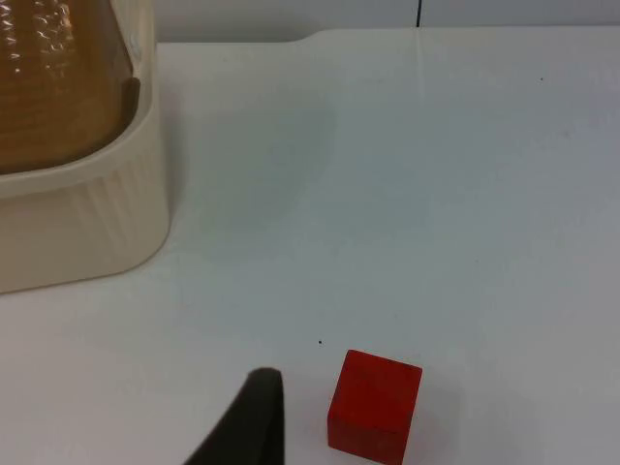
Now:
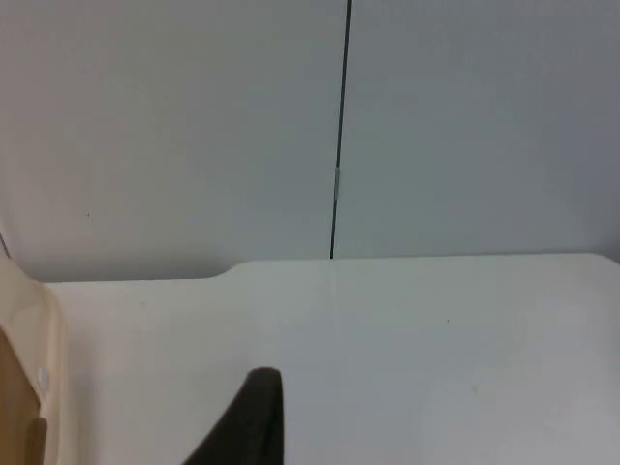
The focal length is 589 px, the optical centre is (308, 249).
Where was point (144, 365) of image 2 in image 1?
[228, 107]
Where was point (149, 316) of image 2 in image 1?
[232, 70]
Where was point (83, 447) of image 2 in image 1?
[173, 163]
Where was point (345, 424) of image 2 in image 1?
[426, 156]
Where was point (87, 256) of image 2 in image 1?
[171, 18]
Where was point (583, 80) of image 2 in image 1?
out of view
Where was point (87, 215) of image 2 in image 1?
out of view
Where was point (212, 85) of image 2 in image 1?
out of view
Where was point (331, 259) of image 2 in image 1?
[417, 27]
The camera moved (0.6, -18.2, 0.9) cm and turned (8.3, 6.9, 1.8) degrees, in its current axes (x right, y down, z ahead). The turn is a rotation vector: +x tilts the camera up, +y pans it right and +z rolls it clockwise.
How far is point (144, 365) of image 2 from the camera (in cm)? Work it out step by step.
Same point in image 1: (228, 107)
Lens distortion: small
With the camera's turn undone = (228, 107) rotated by (-8.3, -6.9, -1.8) degrees = (154, 196)
Shift in y = 196 - 365 = -169 px
Pixels from centre = 196 - 249 = -53 px
Depth = (focal length * move down - pixels from centre * move ahead) / shift = (589 * (-18.2) - (-53) * 0.9) / (-169) = (-10719.8 - (-47.7)) / (-169) = -10672.1 / (-169) = 63.1 cm
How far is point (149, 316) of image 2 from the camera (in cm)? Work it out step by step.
Same point in image 1: (232, 70)
Lens distortion: small
With the camera's turn undone = (232, 70) rotated by (-8.3, -6.9, -1.8) degrees = (158, 160)
Shift in y = 160 - 316 = -156 px
Pixels from centre = 160 - 249 = -89 px
Depth = (focal length * move down - pixels from centre * move ahead) / shift = (589 * (-18.2) - (-89) * 0.9) / (-156) = (-10719.8 - (-80.1)) / (-156) = -10639.7 / (-156) = 68.2 cm
